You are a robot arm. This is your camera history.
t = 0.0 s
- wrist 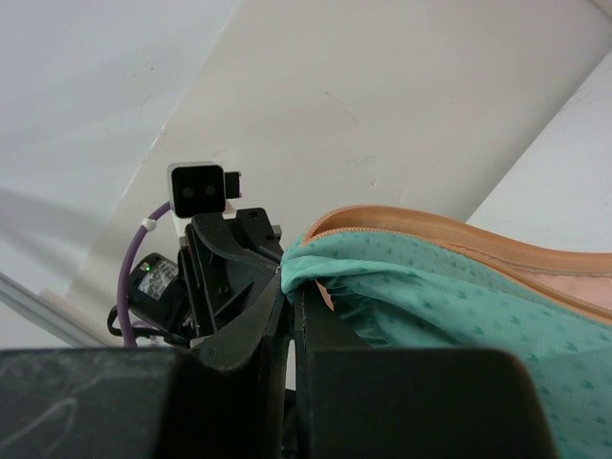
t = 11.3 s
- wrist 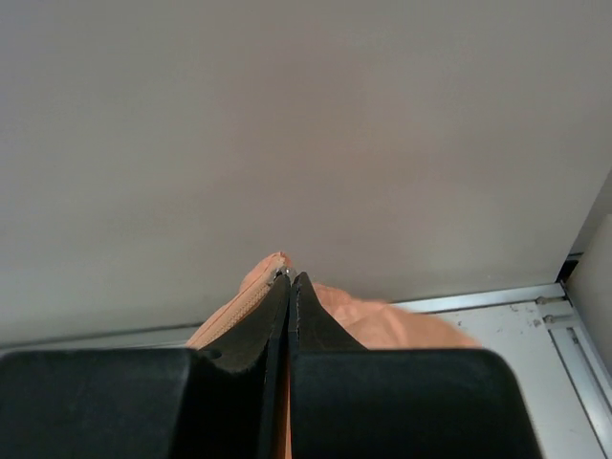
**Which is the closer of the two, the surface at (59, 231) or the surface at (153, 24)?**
The nearer one is the surface at (153, 24).

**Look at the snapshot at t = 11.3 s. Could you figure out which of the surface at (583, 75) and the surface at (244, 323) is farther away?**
That's the surface at (583, 75).

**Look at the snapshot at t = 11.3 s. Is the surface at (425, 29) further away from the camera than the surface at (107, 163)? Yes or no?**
no

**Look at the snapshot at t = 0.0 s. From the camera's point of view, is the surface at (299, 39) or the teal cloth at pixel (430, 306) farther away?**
The surface at (299, 39) sits farther back.

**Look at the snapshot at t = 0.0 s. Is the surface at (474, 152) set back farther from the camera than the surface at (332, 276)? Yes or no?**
yes

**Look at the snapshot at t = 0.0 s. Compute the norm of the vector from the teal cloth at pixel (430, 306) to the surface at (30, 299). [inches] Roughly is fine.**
~33 inches

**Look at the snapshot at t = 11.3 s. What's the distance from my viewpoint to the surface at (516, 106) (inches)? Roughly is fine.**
Depth: 13 inches.

